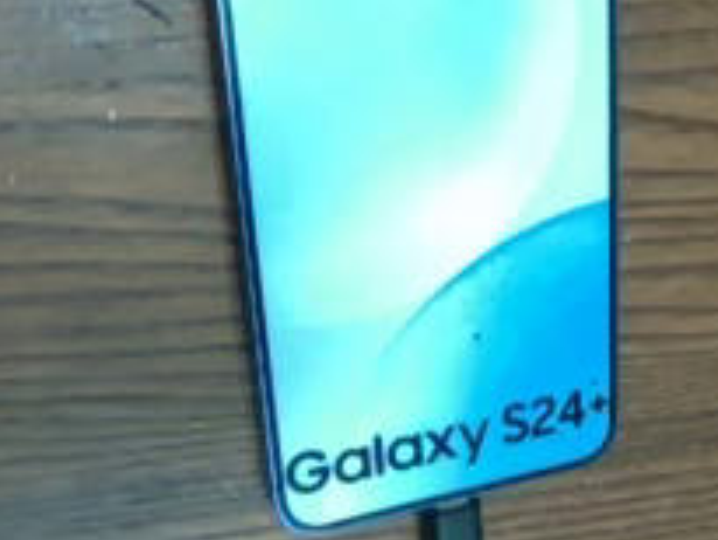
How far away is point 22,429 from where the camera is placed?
0.674ft

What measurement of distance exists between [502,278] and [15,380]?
0.301 ft

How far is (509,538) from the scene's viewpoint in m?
0.248

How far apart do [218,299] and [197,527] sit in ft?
0.152

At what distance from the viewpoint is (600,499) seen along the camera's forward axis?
0.835 feet

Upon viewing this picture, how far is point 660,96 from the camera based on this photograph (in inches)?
9.14

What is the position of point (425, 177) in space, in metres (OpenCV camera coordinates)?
(0.012, -0.017, 0.210)

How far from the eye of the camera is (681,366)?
0.252m

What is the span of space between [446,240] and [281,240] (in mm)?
32

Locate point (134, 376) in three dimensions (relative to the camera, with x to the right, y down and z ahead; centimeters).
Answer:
(-4.1, 2.0, 21.0)

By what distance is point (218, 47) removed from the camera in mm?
199

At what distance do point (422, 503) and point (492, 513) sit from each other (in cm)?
2.4

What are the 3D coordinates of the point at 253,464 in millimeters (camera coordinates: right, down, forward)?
(-20, 38, 223)

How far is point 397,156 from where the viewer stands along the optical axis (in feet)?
0.680

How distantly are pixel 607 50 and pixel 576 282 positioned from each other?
4.5 centimetres

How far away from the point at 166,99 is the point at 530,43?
6.7 centimetres

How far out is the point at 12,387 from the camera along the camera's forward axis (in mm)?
203

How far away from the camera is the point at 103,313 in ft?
0.672
